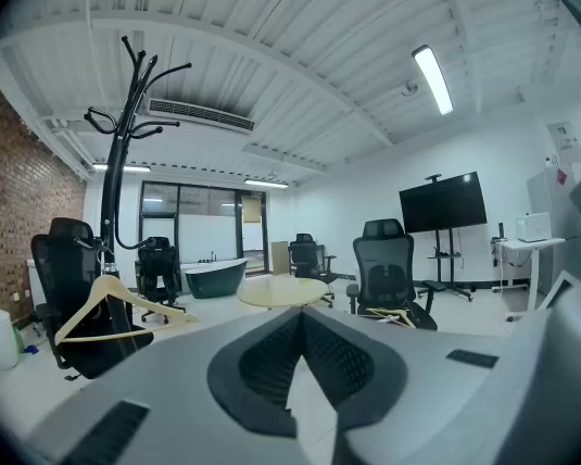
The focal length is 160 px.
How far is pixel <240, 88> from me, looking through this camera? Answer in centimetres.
191.3 centimetres
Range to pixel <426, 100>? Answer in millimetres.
1799 millimetres
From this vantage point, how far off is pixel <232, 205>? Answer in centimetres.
565.9 centimetres
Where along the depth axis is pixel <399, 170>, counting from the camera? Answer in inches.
123.7 inches
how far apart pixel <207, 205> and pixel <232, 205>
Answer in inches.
34.2 inches
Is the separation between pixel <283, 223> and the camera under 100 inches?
No
